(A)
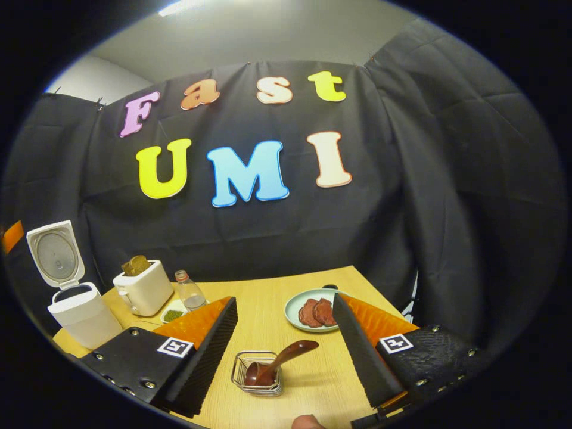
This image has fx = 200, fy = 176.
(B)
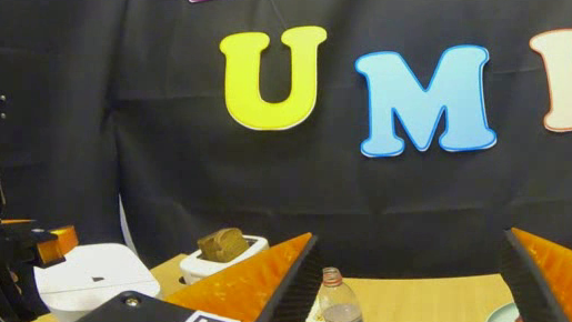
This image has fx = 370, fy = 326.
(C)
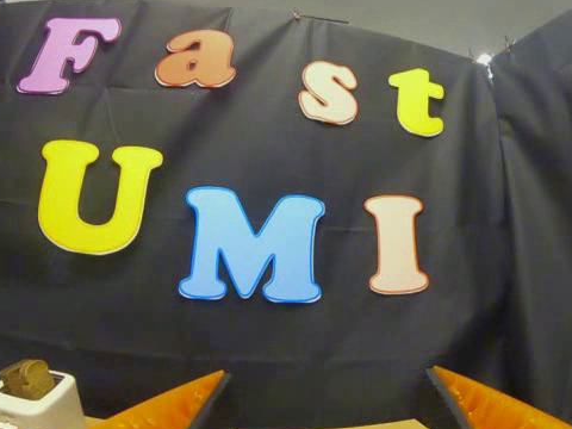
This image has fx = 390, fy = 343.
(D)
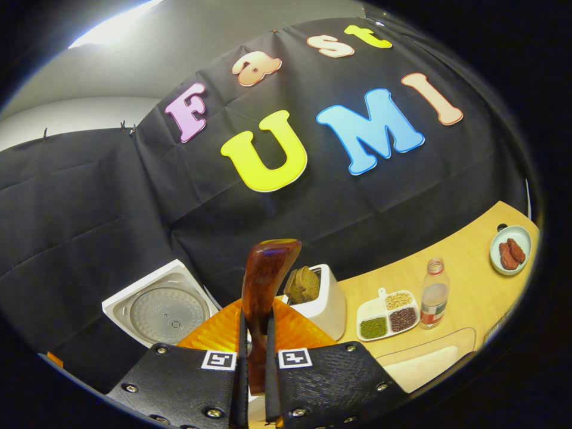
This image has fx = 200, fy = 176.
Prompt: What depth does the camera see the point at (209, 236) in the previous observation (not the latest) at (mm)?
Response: 931 millimeters

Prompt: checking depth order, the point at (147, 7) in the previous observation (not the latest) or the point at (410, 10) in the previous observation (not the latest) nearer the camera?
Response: the point at (147, 7) in the previous observation (not the latest)

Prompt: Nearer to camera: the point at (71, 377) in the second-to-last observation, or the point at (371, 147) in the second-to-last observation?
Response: the point at (71, 377) in the second-to-last observation

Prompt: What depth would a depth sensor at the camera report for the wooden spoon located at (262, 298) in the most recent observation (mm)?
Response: 97 millimeters

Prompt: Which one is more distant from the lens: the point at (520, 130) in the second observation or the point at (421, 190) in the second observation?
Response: the point at (421, 190) in the second observation

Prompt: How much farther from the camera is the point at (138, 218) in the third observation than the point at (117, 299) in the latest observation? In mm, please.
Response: 679 millimeters

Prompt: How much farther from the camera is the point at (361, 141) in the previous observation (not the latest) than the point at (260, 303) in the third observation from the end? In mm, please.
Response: 960 millimeters

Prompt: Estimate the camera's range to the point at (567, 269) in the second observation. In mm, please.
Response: 94 millimeters

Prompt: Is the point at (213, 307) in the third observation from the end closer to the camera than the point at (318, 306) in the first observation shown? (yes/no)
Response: yes

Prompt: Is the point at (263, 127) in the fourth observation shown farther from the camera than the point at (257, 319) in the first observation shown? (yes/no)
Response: yes

